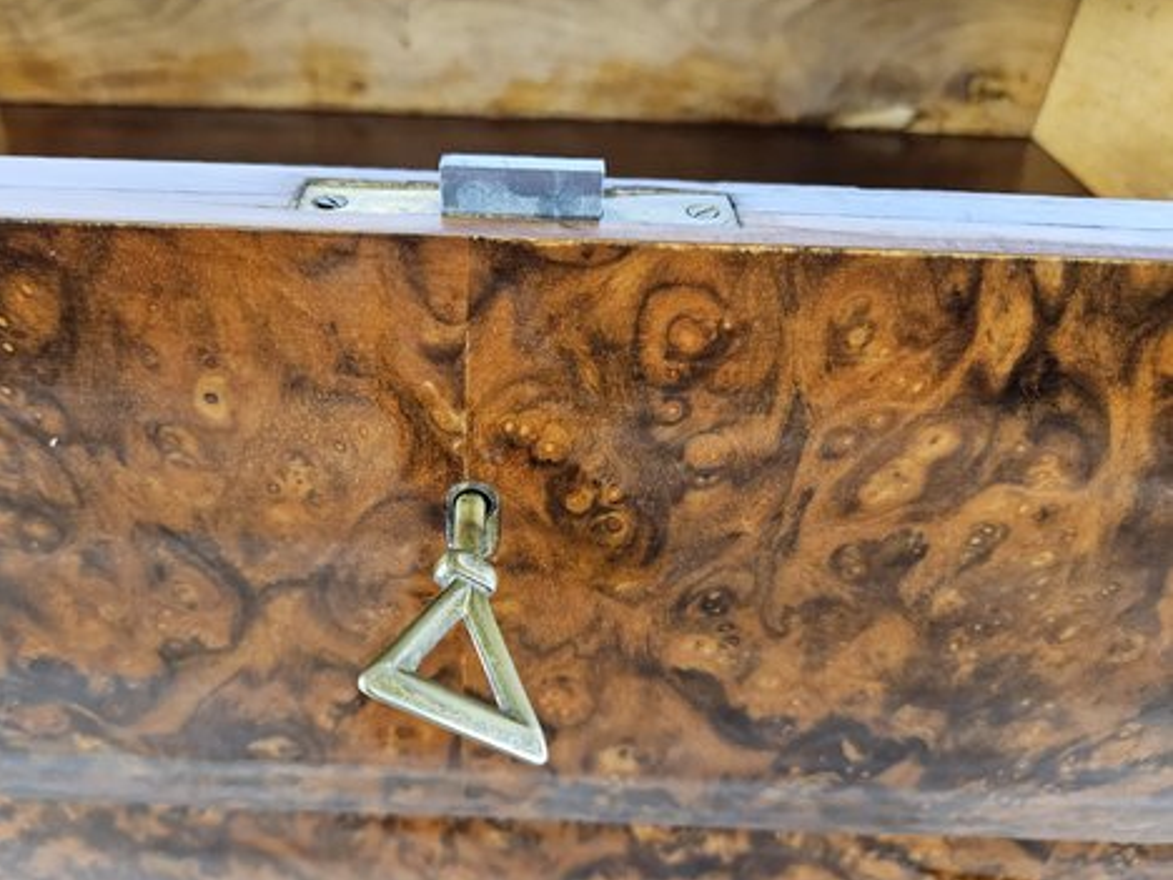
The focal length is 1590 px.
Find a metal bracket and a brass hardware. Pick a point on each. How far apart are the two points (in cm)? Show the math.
Metal bracket: pixel (525, 194), depth ≈ 25.7 cm
Brass hardware: pixel (484, 635), depth ≈ 27.1 cm
Gap in the image plane ≈ 7.3 cm
Depth gap = 27.1 - 25.7 = 1.4 cm
Total distance = √(gap in the image plane² + depth gap²) = √(7.3² + 1.4²) = 7.4 cm
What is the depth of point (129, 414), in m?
0.272
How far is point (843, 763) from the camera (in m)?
0.328
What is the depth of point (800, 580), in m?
0.292
